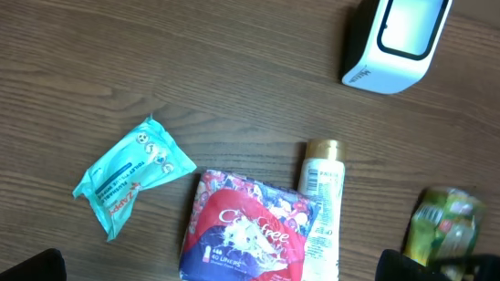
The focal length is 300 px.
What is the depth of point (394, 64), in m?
0.354
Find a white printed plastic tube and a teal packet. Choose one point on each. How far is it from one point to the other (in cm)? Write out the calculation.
White printed plastic tube: at (324, 168), depth ~ 34.0 cm
Teal packet: at (145, 161), depth ~ 33.0 cm
Gap in the image plane ~ 20.3 cm
Depth gap = 34.0 - 33.0 = 1.0 cm
Total distance = sqrt(gap in the image plane**2 + depth gap**2) = sqrt(20.3**2 + 1.0**2) = 20.3 cm
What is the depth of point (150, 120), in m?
0.338
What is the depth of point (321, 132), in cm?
39.7
